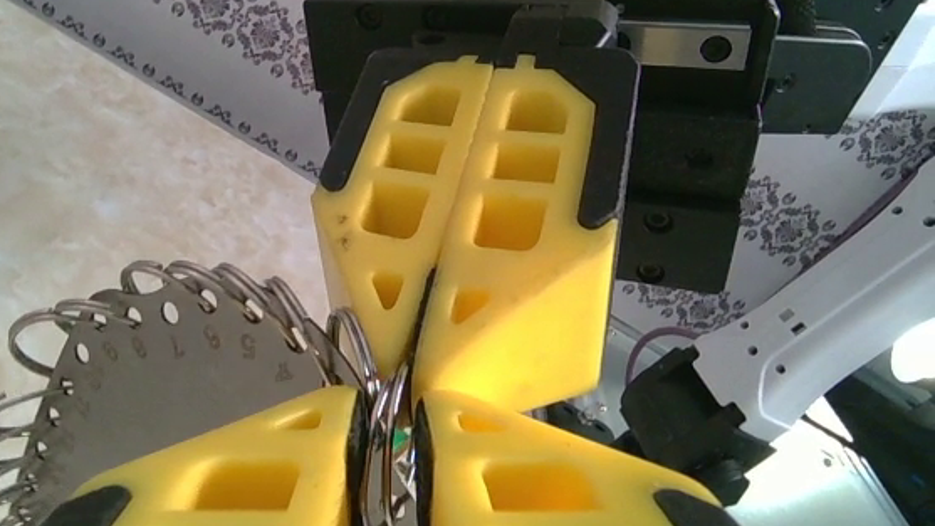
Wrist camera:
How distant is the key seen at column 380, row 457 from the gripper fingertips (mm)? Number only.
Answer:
5
